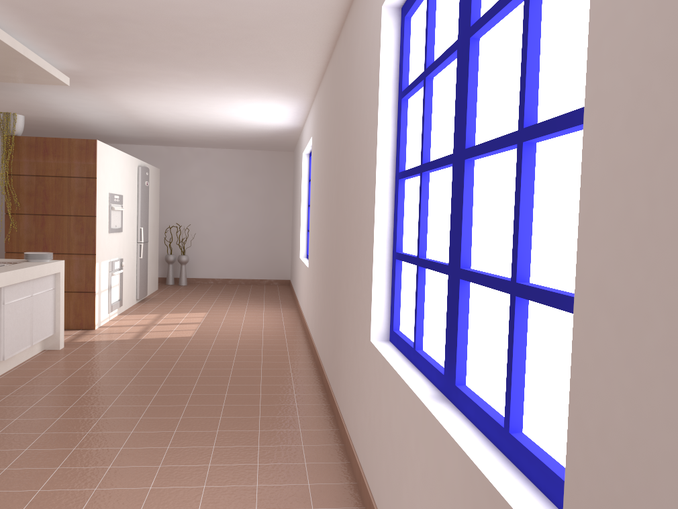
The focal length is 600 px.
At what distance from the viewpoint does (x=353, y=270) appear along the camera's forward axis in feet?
10.4

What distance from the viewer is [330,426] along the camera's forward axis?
357 cm

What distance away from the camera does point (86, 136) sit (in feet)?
32.3

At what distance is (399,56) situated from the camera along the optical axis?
8.34 feet

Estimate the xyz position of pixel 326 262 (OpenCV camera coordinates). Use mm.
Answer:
(-95, 64, 4577)

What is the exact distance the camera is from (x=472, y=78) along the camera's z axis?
1663mm

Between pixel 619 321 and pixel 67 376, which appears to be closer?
pixel 619 321

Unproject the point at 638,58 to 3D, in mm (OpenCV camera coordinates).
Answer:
(378, -248, 750)

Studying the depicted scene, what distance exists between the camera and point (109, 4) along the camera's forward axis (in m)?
3.61

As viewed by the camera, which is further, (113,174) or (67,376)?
(113,174)

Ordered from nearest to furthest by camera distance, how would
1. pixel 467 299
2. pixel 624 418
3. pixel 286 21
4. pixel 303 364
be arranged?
pixel 624 418 → pixel 467 299 → pixel 286 21 → pixel 303 364

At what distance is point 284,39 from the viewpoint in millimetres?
4201

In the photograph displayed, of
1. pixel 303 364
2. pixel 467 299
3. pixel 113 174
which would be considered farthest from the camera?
pixel 113 174

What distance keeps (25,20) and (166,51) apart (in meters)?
0.99

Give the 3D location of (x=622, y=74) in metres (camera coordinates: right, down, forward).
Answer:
(0.37, -0.24, 0.78)

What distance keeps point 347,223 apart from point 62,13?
2.29 meters

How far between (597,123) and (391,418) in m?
1.52

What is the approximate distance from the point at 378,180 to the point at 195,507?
1588 millimetres

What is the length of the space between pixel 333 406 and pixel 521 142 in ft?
9.16

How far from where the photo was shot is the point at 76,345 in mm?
5542

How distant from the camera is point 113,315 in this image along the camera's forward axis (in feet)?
23.1

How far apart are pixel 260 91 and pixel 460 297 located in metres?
4.74

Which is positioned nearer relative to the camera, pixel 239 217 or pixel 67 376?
pixel 67 376
